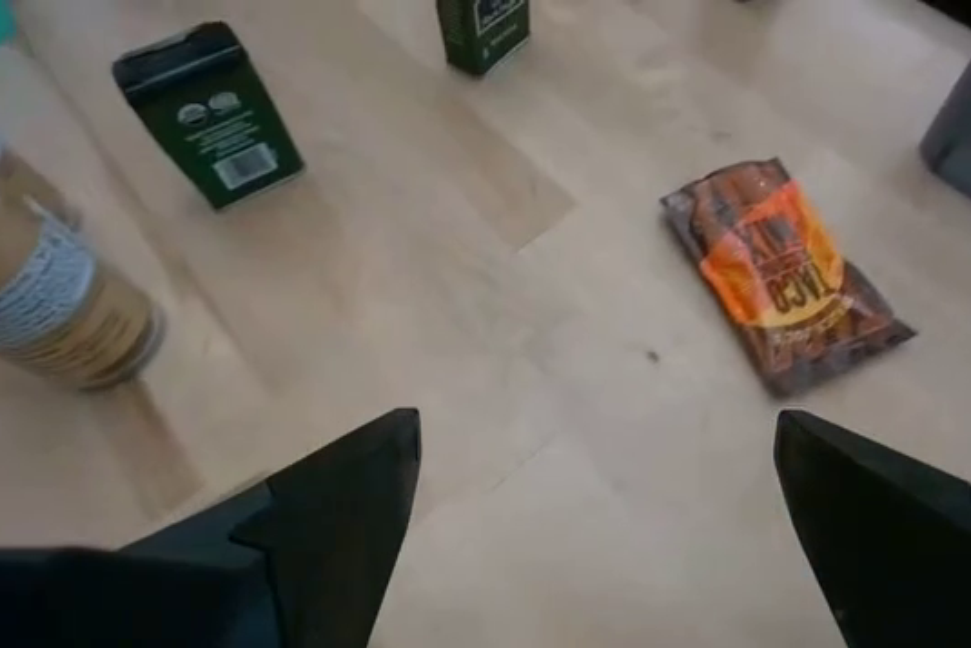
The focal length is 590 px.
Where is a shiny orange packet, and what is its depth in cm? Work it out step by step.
Location: (815, 320)
Endpoints: (726, 167), (847, 370)
Size in pixels = sqrt((847 - 726)**2 + (370 - 167)**2) = 236 px
Actual size ~ 12.5 cm
Depth = focal length * actual size / size in pixels = 590 * 12.5 / 236 = 31.2 cm
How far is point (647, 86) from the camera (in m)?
0.375
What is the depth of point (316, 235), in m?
0.327
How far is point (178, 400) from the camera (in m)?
0.285
